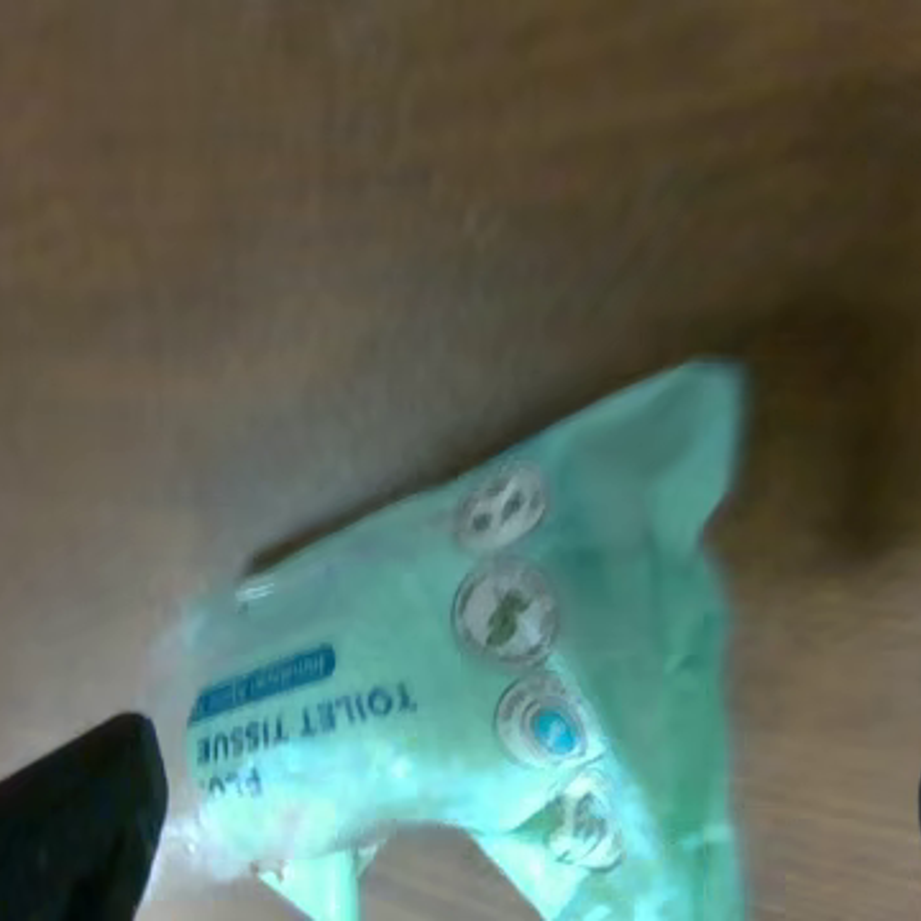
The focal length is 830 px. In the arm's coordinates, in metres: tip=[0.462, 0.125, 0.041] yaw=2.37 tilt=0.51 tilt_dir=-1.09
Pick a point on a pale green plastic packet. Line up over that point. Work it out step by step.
Pale green plastic packet: at (456, 676)
Where the gripper would land: (578, 707)
Error right in the picture ≈ -0.018 m
Error up in the picture ≈ 0.001 m
Picture right, in the arm's axes = (cos(yaw), sin(yaw)) = (cos(2.37), sin(2.37)) = (-0.717, 0.697)
Picture up, in the arm's axes = (-sin(yaw), cos(yaw)) = (-0.697, -0.717)
Move = error right · picture right + error up · picture up = -0.018 · (-0.717, 0.697) + 0.001 · (-0.697, -0.717) = (0.012, -0.013) m
Goal = tip + move = (0.462, 0.125) + (0.012, -0.013) = (0.474, 0.112) m
Length of the move = √(0.012² + (-0.013)²) = 0.018 m
Lined up already (within 0.02 m)? 0.018 < 0.02, so yes
